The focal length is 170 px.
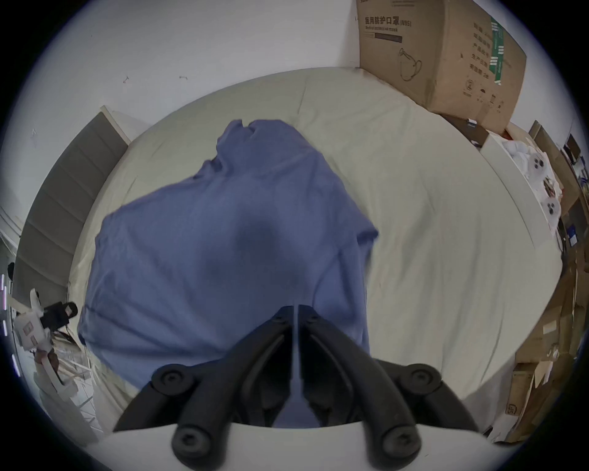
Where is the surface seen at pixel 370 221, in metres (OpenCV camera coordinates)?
(0.089, -0.017, 0.191)

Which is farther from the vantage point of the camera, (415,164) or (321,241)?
(415,164)

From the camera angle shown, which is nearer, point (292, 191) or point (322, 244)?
point (322, 244)

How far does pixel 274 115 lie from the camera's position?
350mm

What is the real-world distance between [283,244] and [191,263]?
0.133 m

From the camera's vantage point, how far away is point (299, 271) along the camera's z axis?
6.88 inches

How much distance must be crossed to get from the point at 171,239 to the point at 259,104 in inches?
17.26

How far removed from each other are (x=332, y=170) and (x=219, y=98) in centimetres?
67.1

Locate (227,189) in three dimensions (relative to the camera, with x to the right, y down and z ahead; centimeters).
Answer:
(-10.2, -7.0, 24.8)

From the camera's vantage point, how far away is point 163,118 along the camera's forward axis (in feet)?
2.160

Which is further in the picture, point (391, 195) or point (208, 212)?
point (208, 212)

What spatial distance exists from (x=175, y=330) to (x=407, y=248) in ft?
0.996

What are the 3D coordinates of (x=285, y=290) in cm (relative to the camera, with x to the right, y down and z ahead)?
(-0.9, 5.5, 16.9)

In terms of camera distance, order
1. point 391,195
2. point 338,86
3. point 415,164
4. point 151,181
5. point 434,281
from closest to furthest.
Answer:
1. point 434,281
2. point 391,195
3. point 415,164
4. point 151,181
5. point 338,86

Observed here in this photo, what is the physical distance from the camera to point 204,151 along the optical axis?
330 millimetres

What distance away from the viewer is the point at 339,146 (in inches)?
10.38

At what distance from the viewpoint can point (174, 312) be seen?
0.180 m

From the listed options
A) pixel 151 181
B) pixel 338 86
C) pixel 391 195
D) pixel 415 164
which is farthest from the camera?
pixel 338 86

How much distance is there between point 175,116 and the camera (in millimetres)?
577

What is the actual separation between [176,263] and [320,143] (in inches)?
11.83

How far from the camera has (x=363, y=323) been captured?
0.144 metres

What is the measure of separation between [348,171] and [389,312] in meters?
0.193

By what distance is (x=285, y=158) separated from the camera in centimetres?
24.9
